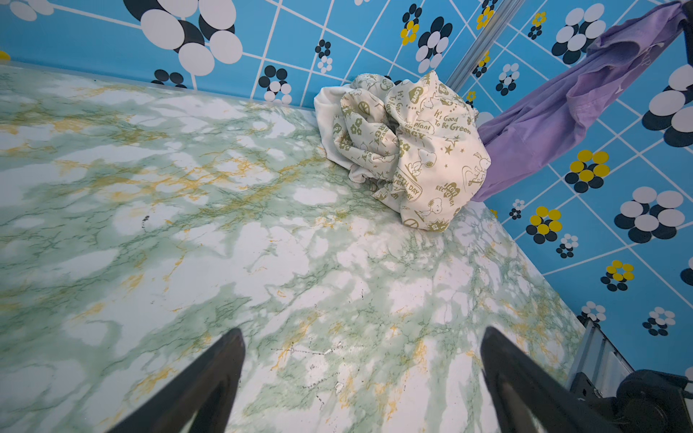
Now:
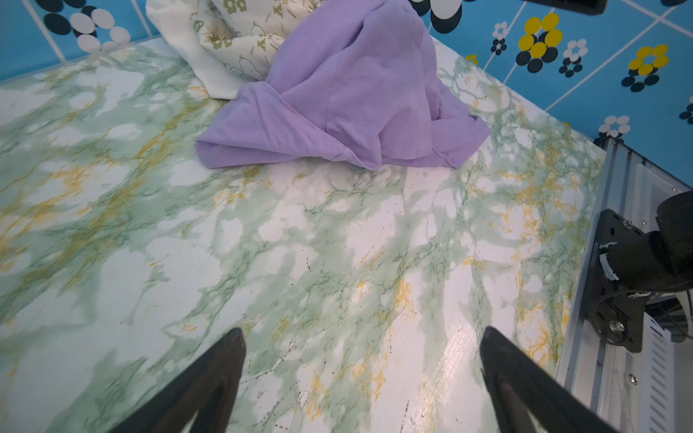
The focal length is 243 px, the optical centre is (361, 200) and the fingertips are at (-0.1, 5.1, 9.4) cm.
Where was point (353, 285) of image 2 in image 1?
[388, 325]
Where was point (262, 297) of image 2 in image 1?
[329, 299]
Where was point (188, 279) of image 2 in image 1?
[288, 262]
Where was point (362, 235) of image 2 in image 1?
[400, 294]
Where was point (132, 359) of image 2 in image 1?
[243, 295]
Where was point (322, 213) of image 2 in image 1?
[378, 264]
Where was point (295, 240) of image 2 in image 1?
[357, 273]
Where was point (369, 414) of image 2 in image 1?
[381, 428]
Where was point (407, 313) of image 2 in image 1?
[421, 367]
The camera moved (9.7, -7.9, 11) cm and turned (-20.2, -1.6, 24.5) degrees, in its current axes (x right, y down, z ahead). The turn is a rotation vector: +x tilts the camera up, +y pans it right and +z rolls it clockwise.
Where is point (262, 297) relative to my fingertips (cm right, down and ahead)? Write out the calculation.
In image 1: (329, 299)
Lens distortion: small
Without the rotation = (329, 299) rotated by (20.2, 1.6, -24.5) degrees = (361, 213)
Shift in x = 361 - 262 = 99 px
Pixels from centre = 361 - 361 = 0 px
Depth = (focal length × move right - pixels from centre × move ahead) / shift = (243 × 9.7 - 0 × 11) / 99 = (2357.1 - 0) / 99 = 2357.1 / 99 = 23.8 cm
Right of the camera ≈ -9.8 cm
Down from the camera ≈ 8.9 cm
From the fingertips = (right, down, depth) - fingertips = (-9.8, 8.9, 23.8) - (-0.1, 5.1, 9.4) = (-9.7, 3.8, 14.4) cm
Would closing now pinch that exact spot? no
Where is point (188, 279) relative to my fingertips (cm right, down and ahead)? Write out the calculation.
In image 1: (288, 262)
Lens distortion: small
Without the rotation = (288, 262) rotated by (20.2, 1.6, -24.5) degrees = (311, 199)
Shift in x = 311 - 188 = 123 px
Pixels from centre = 311 - 361 = -50 px
Depth = (focal length × move right - pixels from centre × move ahead) / shift = (243 × 9.7 - (-50) × 11) / 123 = (2357.1 - (-550)) / 123 = 2907.1 / 123 = 23.6 cm
Right of the camera ≈ -16.8 cm
Down from the camera ≈ 7.2 cm
From the fingertips = (right, down, depth) - fingertips = (-16.8, 7.2, 23.6) - (-0.1, 5.1, 9.4) = (-16.7, 2.1, 14.2) cm
Would closing now pinch that exact spot? no
